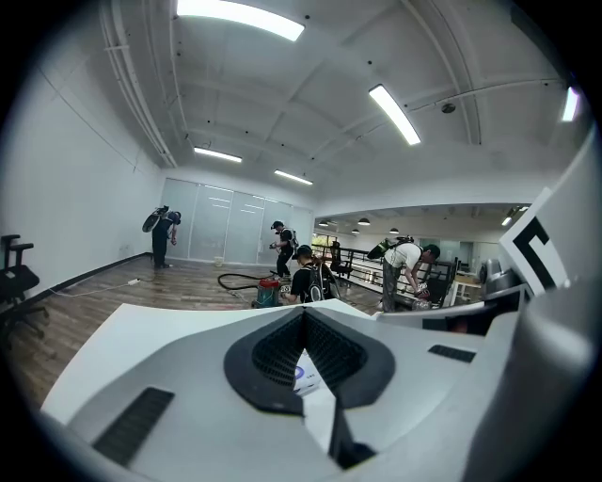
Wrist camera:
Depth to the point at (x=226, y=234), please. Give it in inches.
around 161.7 in
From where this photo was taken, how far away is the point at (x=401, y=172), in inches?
around 108.0 in
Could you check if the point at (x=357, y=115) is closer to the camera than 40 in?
no
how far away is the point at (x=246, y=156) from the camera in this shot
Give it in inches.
around 161.0 in
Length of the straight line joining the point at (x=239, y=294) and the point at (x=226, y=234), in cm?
around 255.5 cm
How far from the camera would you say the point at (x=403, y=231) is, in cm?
around 473.9 cm
